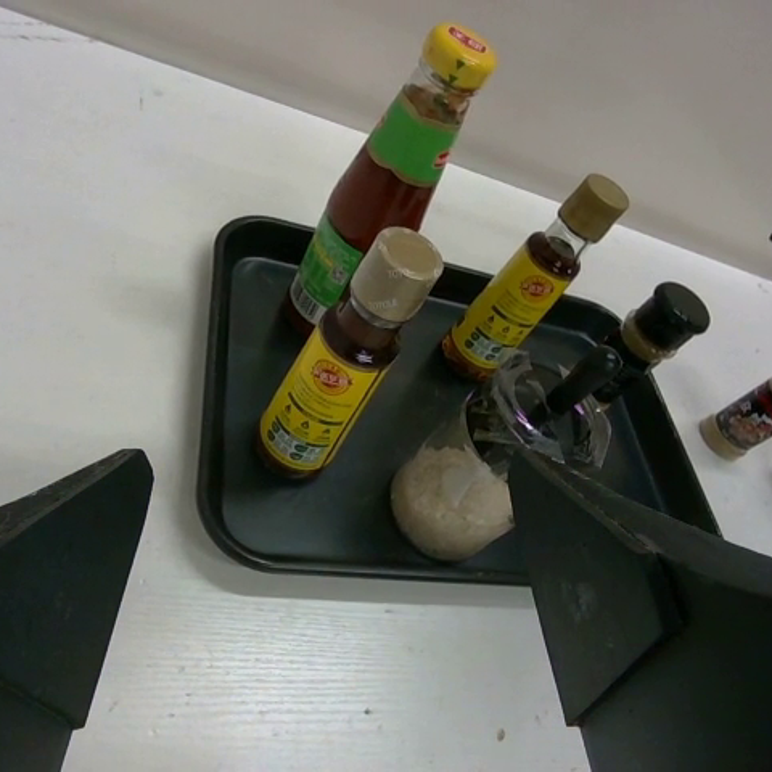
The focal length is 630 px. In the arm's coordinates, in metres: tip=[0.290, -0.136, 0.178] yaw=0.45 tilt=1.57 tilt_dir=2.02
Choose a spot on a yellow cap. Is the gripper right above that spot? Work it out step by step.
Yellow cap: pixel (457, 52)
Going straight down, the gripper lands at: (183, 659)
Offset right in the image ≈ 0.042 m
Offset up in the image ≈ 0.201 m
Image right, in the arm's axes = (cos(yaw), sin(yaw)) = (cos(0.45), sin(0.45)) = (0.900, 0.435)
Image up, in the arm's axes = (-sin(yaw), cos(yaw)) = (-0.435, 0.900)
Move = offset right · image right + offset up · image up = 0.042 · (0.900, 0.435) + 0.201 · (-0.435, 0.900) = (-0.050, 0.199) m
Goal = tip + move = (0.290, -0.136) + (-0.050, 0.199) = (0.240, 0.063) m
Distance to move = √((-0.050)² + 0.199²) = 0.205 m
Lined up (within 0.02 m)? 0.205 ≥ 0.02, so no
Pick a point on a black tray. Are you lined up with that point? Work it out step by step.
Black tray: pixel (328, 523)
Going straight down, the gripper lands at: (183, 659)
Offset right in the image ≈ 0.063 m
Offset up in the image ≈ 0.076 m
Image right, in the arm's axes = (cos(yaw), sin(yaw)) = (cos(0.45), sin(0.45)) = (0.900, 0.435)
Image up, in the arm's axes = (-sin(yaw), cos(yaw)) = (-0.435, 0.900)
Move = offset right · image right + offset up · image up = 0.063 · (0.900, 0.435) + 0.076 · (-0.435, 0.900) = (0.024, 0.096) m
Goal = tip + move = (0.290, -0.136) + (0.024, 0.096) = (0.314, -0.040) m
Distance to move = √(0.024² + 0.096²) = 0.099 m
Lined up (within 0.02 m)? 0.099 ≥ 0.02, so no
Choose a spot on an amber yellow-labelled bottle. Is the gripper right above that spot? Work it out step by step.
Amber yellow-labelled bottle: pixel (517, 298)
Going straight down, the gripper lands at: (183, 659)
Offset right in the image ≈ 0.150 m
Offset up in the image ≈ 0.204 m
Image right, in the arm's axes = (cos(yaw), sin(yaw)) = (cos(0.45), sin(0.45)) = (0.900, 0.435)
Image up, in the arm's axes = (-sin(yaw), cos(yaw)) = (-0.435, 0.900)
Move = offset right · image right + offset up · image up = 0.150 · (0.900, 0.435) + 0.204 · (-0.435, 0.900) = (0.046, 0.249) m
Goal = tip + move = (0.290, -0.136) + (0.046, 0.249) = (0.336, 0.113) m
Distance to move = √(0.046² + 0.249²) = 0.253 m
Lined up (within 0.02 m)? 0.253 ≥ 0.02, so no
